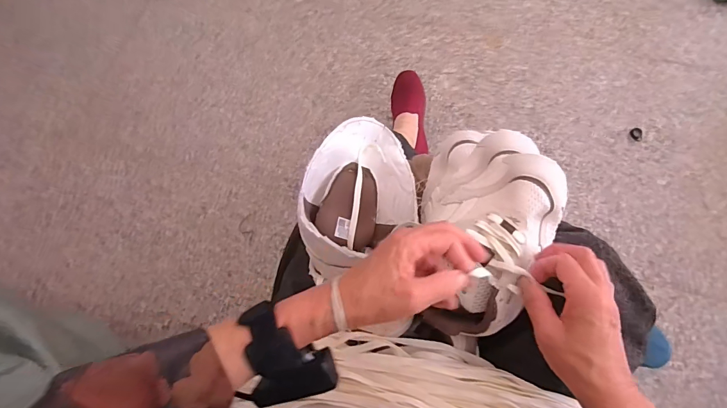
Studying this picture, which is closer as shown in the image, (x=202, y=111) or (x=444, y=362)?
(x=444, y=362)

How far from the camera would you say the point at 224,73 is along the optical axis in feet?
3.360

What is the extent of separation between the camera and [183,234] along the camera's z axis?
91.4 centimetres

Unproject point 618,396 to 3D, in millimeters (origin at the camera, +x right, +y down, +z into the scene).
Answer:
(189, 142, 280)

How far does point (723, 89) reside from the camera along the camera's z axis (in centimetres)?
91.7

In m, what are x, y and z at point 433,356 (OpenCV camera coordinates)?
(0.076, 0.164, 0.414)

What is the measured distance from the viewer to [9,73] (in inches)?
38.30

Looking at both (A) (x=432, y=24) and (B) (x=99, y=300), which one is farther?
(A) (x=432, y=24)

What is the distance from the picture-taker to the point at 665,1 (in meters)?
1.005

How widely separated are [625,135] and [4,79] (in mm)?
1539

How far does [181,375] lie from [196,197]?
735 millimetres

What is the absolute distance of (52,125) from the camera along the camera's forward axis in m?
0.980

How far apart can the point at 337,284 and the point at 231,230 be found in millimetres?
667

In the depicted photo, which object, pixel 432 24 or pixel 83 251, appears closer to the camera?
pixel 83 251

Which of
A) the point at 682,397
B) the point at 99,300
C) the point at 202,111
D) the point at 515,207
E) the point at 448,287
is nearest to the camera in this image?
the point at 448,287

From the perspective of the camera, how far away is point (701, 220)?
0.835 metres

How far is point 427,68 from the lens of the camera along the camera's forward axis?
1.018 m

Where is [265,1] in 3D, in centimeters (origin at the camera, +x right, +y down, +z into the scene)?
(-28.0, -58.0, 108.5)

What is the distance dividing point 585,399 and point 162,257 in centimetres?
87.7

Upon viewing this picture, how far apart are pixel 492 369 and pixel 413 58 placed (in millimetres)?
826

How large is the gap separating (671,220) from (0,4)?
1.786 metres

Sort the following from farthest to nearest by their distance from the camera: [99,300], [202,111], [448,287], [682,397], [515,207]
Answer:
[202,111], [99,300], [682,397], [515,207], [448,287]

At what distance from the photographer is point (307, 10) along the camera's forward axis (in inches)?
41.72
